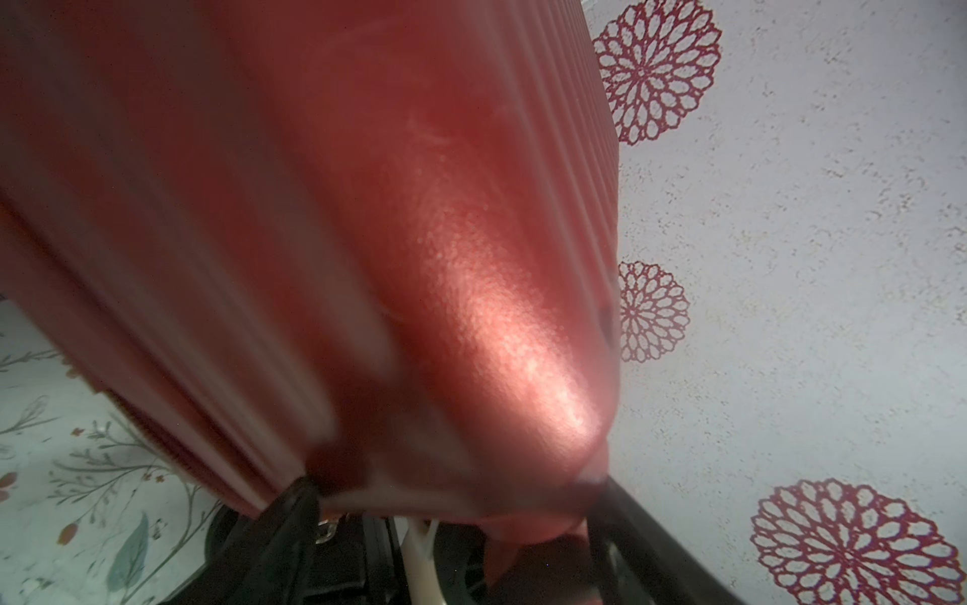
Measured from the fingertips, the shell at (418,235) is 7.1 cm away.
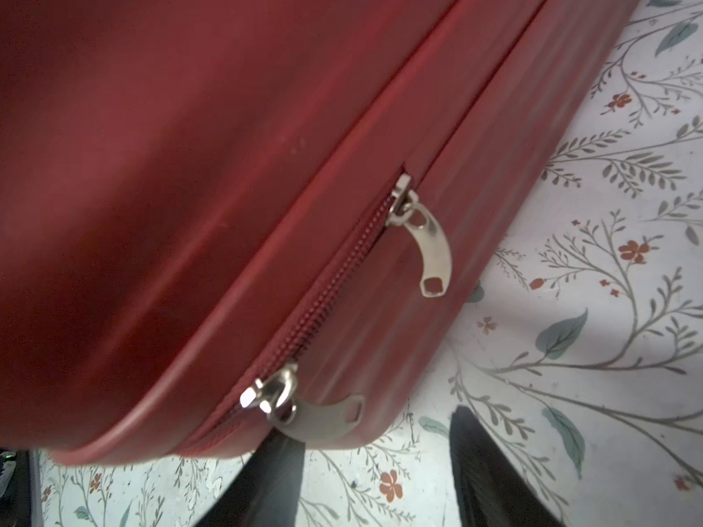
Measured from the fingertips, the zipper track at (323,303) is 4.4 cm away.
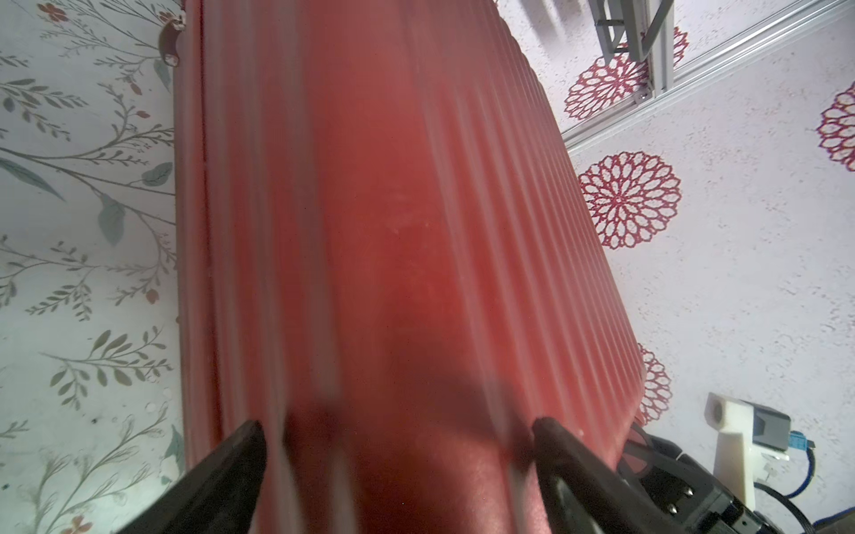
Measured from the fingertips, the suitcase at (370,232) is 6.1 cm away.
